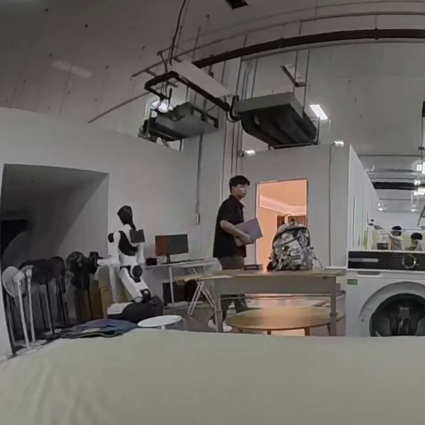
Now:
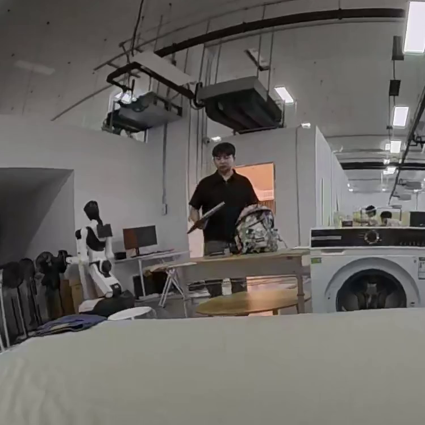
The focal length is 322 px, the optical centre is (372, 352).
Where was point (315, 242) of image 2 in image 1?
[351, 263]
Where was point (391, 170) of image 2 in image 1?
[422, 191]
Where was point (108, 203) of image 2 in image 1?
[141, 209]
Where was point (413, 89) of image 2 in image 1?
out of view
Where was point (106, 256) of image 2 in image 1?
[137, 261]
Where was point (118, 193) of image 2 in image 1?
[152, 199]
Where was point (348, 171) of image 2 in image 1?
[379, 191]
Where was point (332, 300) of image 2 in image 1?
[365, 322]
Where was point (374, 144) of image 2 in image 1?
[406, 164]
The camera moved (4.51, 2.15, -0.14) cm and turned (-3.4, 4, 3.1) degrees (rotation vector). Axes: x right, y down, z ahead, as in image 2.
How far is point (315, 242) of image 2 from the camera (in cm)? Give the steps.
Same point in image 1: (351, 263)
Lens distortion: too large to triangulate
Estimated depth: about 143.6 cm
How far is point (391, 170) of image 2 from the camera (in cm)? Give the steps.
Same point in image 1: (422, 191)
Lens distortion: too large to triangulate
Estimated depth: about 736.0 cm
